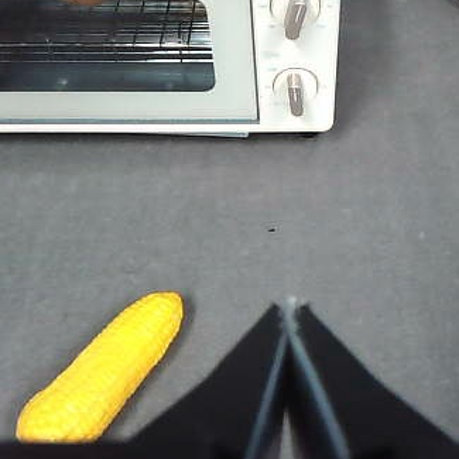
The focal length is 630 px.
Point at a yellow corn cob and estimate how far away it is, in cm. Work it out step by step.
Pixel: (74, 410)
Opposite edges: (83, 351), (128, 397)
Span in pixels = √((128 − 83)² + (397 − 351)²) = 64 px
True span ≈ 4.1 cm
Depth = focal length × true span / span in pixels = 630 × 4.1 / 64 = 40.4 cm
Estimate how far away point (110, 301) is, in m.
0.474
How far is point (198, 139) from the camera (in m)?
0.588
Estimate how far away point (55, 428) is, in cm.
37.2
